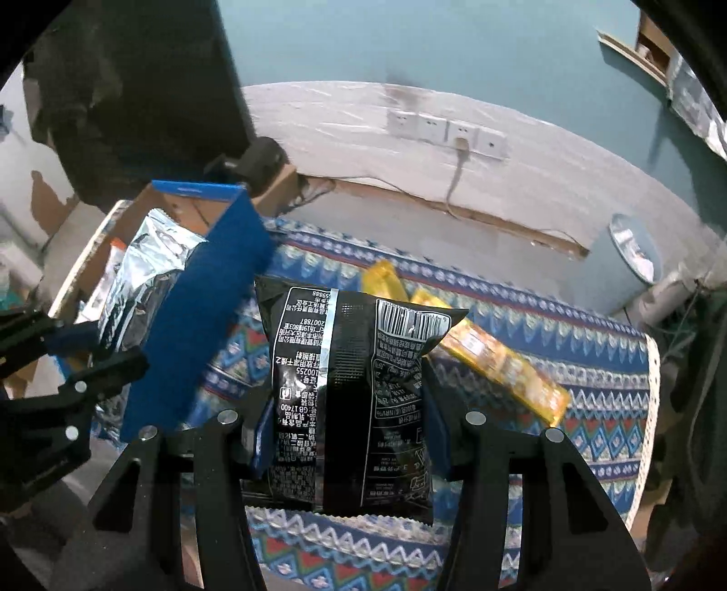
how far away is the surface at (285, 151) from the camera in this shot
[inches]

36.0

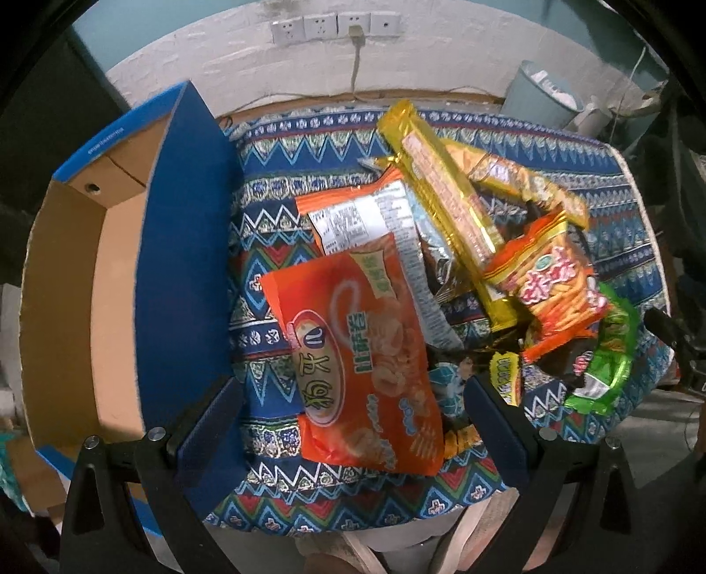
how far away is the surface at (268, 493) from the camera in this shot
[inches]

6.8

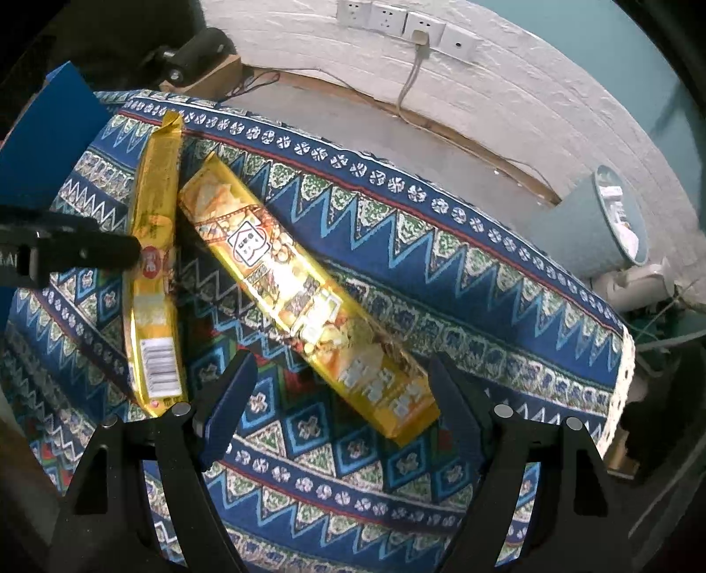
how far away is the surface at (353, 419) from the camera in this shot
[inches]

6.2

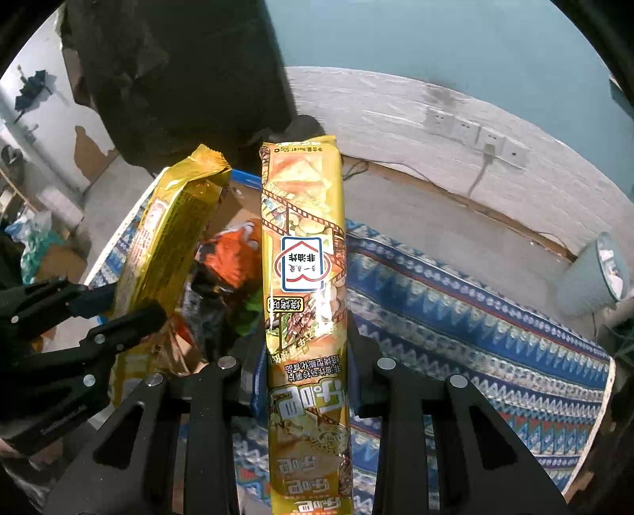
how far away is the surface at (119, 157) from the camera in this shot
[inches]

65.9

